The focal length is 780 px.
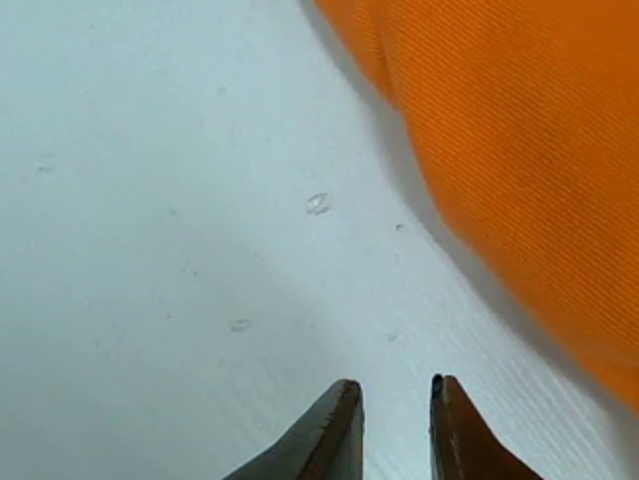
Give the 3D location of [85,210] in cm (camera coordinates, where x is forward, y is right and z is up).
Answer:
(26.8, -7.5, 0.9)

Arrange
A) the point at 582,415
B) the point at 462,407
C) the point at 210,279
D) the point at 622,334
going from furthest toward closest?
the point at 210,279, the point at 582,415, the point at 622,334, the point at 462,407

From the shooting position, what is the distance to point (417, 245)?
0.776ft

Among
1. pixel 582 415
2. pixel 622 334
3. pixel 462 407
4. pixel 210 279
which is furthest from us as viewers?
pixel 210 279

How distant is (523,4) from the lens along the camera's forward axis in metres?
0.206

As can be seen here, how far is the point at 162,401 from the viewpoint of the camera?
25.7 cm

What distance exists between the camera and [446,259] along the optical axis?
23.4cm

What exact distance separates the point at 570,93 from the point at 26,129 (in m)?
0.179

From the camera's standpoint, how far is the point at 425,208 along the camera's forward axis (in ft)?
0.776

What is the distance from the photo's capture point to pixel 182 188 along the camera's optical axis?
0.848 feet

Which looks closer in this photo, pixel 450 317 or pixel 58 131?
pixel 450 317

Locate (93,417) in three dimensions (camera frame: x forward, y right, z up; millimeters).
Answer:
(263, -73, -59)

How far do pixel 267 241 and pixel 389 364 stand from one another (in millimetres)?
54

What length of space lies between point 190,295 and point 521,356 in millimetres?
107

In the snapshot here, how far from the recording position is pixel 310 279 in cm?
24.5

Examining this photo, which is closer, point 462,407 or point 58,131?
point 462,407

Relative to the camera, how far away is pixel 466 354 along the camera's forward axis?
0.231 meters

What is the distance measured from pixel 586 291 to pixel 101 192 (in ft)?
0.528

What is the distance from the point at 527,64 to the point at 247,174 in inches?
3.77

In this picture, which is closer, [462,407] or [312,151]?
[462,407]

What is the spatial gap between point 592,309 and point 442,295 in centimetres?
6.0

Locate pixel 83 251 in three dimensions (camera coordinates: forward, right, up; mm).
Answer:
(267, -76, -4)

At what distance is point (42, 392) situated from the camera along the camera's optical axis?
269mm
